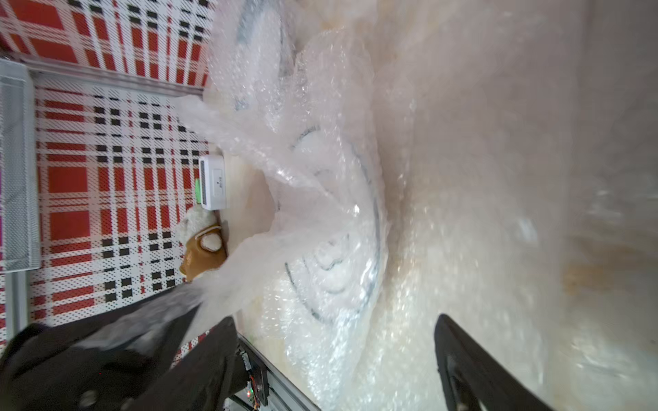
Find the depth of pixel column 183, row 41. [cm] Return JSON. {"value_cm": 64.7}
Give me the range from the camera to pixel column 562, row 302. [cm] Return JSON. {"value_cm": 11.0}
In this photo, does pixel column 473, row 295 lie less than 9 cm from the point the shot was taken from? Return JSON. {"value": false}
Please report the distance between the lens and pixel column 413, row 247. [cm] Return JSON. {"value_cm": 17.2}
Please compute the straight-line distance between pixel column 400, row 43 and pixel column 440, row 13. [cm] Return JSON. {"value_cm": 3.0}
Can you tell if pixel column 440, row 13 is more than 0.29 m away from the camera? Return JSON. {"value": false}
